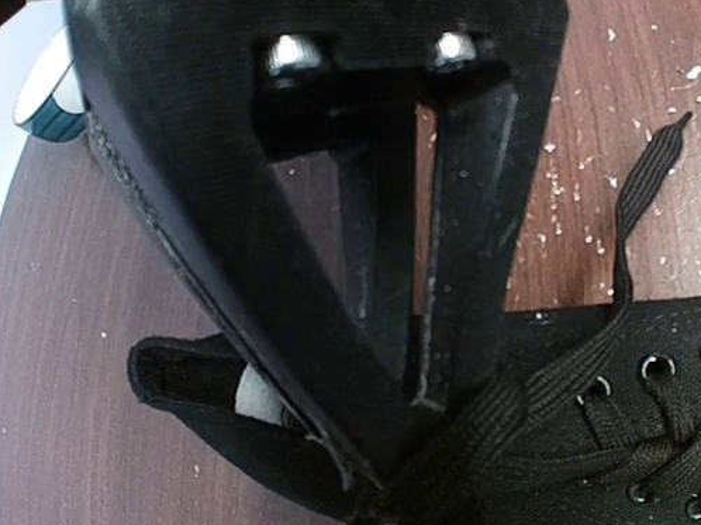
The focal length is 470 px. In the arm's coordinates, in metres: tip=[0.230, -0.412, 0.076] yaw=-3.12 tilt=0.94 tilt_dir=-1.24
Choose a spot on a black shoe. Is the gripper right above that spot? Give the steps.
Black shoe: pixel (690, 411)
Spot straight below the gripper: (492, 441)
Error right in the picture ≈ 0.059 m
Error up in the picture ≈ 0.005 m
Picture right, in the arm's axes = (cos(yaw), sin(yaw)) = (cos(-3.12), sin(-3.12)) = (-1.000, -0.022)
Picture up, in the arm's axes = (-sin(yaw), cos(yaw)) = (0.022, -1.000)
Move = error right × picture right + error up × picture up = 0.059 × (-1.000, -0.022) + 0.005 × (0.022, -1.000) = (-0.059, -0.006) m
Goal = tip + move = (0.230, -0.412) + (-0.059, -0.006) = (0.171, -0.418) m
Length of the move = √((-0.059)² + (-0.006)²) = 0.059 m
Lined up (within 0.02 m)? 0.059 ≥ 0.02, so no
